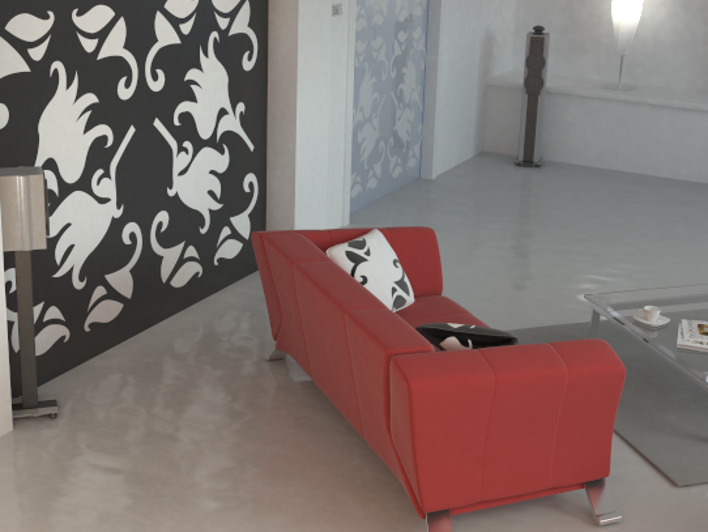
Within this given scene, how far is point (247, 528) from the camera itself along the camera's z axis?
173 inches

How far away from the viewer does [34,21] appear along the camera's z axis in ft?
16.4

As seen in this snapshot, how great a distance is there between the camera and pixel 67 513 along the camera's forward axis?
14.6 ft

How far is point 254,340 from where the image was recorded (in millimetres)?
6068

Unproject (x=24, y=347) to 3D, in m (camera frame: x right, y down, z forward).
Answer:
(-1.43, 0.35, 5.07)

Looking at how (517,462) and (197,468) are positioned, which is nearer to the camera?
(517,462)

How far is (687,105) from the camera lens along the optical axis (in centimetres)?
930

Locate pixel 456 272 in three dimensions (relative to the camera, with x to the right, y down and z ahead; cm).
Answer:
(64, 4, 717)

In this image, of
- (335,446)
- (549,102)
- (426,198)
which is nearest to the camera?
(335,446)

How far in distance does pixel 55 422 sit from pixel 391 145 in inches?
167

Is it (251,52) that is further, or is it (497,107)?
(497,107)

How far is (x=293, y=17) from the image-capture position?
6593 mm

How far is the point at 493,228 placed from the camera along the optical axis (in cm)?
809

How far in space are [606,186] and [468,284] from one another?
9.04ft

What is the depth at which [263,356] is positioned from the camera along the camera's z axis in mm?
5848

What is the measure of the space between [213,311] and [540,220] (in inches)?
113

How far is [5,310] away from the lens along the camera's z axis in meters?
4.88

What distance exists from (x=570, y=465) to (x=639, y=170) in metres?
5.68

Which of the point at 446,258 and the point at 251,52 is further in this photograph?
the point at 446,258

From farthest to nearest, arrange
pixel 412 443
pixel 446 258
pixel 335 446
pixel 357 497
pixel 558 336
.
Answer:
pixel 446 258 → pixel 558 336 → pixel 335 446 → pixel 357 497 → pixel 412 443

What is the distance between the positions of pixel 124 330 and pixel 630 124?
5.25 meters

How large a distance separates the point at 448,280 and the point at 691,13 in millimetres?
4164

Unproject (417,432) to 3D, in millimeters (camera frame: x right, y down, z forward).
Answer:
(223, 581, 4101)
